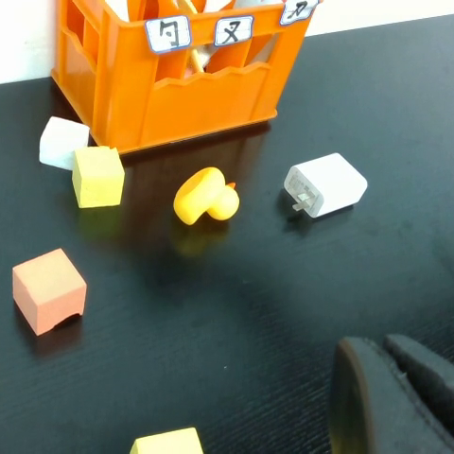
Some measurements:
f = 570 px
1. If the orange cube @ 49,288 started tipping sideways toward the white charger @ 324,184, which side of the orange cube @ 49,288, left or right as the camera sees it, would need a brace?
Right
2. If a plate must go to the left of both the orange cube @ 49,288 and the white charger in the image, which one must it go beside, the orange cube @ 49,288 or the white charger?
The orange cube
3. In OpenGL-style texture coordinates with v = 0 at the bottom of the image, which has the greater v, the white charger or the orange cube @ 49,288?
The white charger
